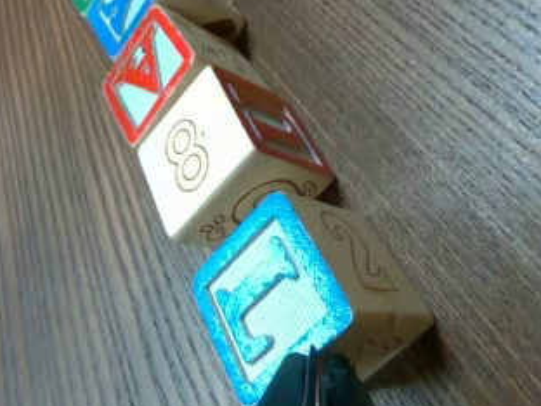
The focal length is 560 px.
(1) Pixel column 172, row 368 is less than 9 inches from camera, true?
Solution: yep
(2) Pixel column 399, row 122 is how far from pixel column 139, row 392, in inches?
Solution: around 4.3 inches
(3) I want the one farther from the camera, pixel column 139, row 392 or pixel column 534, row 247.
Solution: pixel column 139, row 392
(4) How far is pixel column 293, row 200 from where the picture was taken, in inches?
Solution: around 4.7 inches
